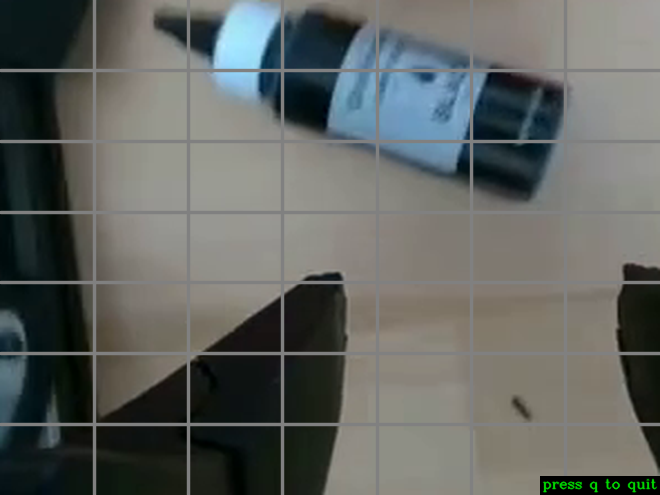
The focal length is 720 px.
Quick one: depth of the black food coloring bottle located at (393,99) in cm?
18.6 centimetres
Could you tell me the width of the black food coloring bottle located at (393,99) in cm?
3.2 centimetres
